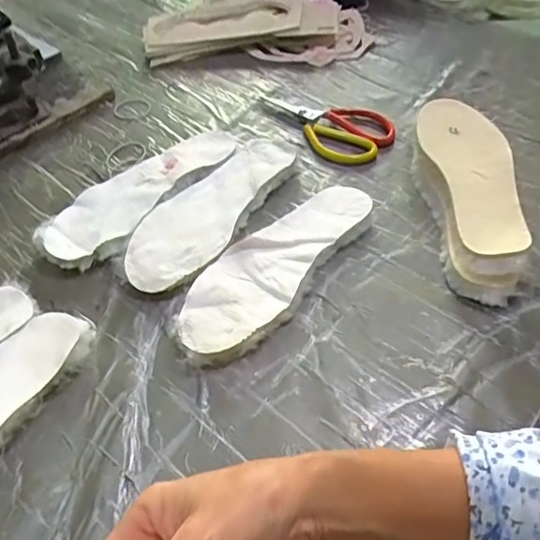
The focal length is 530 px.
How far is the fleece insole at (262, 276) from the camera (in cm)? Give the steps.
Opposite edges: (185, 352), (364, 191)
Real size ≈ 23.5 cm
Size in pixels = √((364 − 185)² + (352 − 191)²) = 241 px
Distance from the camera = focal length × real size ÷ size in pixels = 530 × 23.5 ÷ 241 = 51.7 cm
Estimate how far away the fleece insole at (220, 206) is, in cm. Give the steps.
Opposite edges: (128, 281), (294, 151)
Real size ≈ 22.6 cm
Size in pixels = √((294 − 128)² + (281 − 151)²) = 211 px
Distance from the camera = focal length × real size ÷ size in pixels = 530 × 22.6 ÷ 211 = 56.8 cm
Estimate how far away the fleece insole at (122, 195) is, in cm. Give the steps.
Opposite edges: (49, 261), (219, 131)
Real size ≈ 23.7 cm
Size in pixels = √((219 − 49)² + (261 − 131)²) = 214 px
Distance from the camera = focal length × real size ÷ size in pixels = 530 × 23.7 ÷ 214 = 58.7 cm
